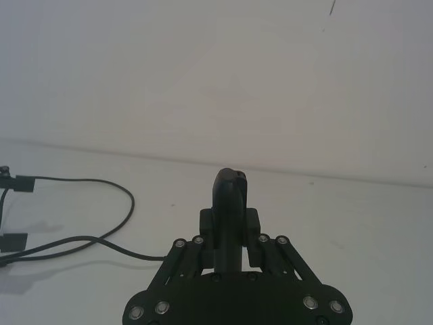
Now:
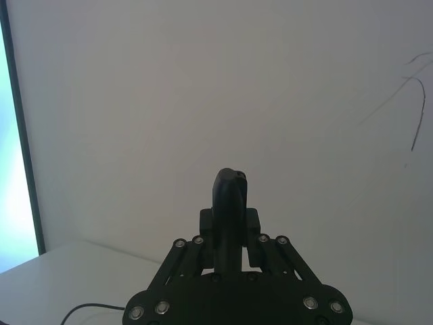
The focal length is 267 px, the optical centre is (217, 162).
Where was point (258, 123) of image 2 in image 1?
out of view
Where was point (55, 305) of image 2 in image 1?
out of view
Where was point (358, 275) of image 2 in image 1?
[282, 134]
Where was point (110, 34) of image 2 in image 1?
out of view
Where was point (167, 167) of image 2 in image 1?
[97, 41]
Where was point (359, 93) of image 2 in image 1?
out of view
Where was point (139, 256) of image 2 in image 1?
[74, 147]
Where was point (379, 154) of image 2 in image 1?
[307, 15]
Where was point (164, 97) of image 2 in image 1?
out of view
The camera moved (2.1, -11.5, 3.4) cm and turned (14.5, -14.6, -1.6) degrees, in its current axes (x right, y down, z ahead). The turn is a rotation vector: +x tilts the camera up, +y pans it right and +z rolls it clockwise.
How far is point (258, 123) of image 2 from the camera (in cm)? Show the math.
Same point in image 1: out of view, so can't triangulate
Depth by eye ≈ 48.1 cm
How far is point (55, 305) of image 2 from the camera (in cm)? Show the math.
Same point in image 1: out of view, so can't triangulate
Depth by eye ≈ 53.1 cm
